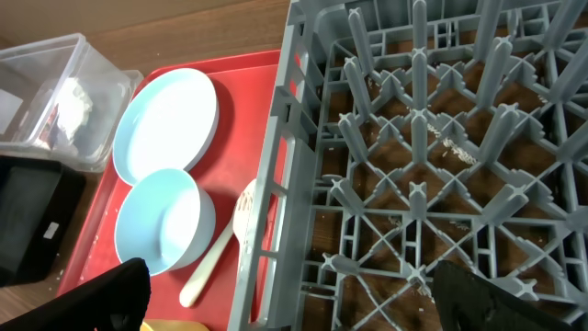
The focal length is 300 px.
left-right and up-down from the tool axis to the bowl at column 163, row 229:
left by 0.155 m, down by 0.149 m
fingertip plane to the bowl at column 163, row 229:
0.221 m
